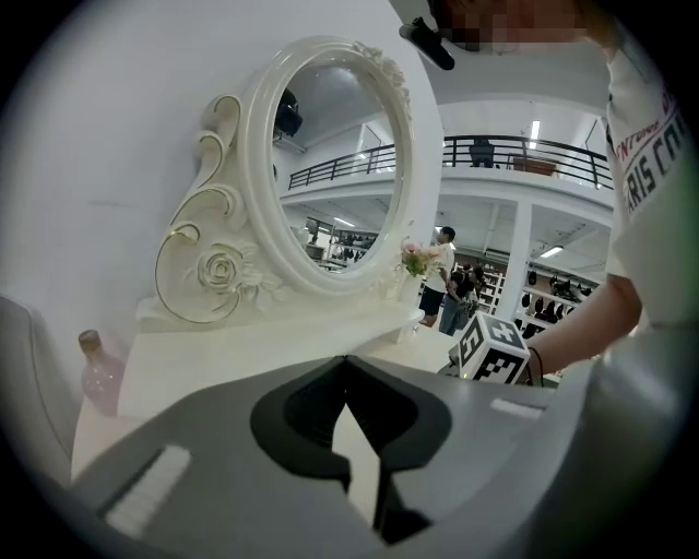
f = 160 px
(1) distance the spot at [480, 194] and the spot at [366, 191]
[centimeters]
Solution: Best guess: 223.0 cm.
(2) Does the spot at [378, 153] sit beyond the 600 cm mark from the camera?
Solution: no
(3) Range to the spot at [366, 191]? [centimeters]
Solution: Roughly 338.5 cm from the viewpoint.
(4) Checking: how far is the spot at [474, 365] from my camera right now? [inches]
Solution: 5.6 in from the camera.
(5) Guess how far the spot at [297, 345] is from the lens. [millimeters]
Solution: About 231 mm.
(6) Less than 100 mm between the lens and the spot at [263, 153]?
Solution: no
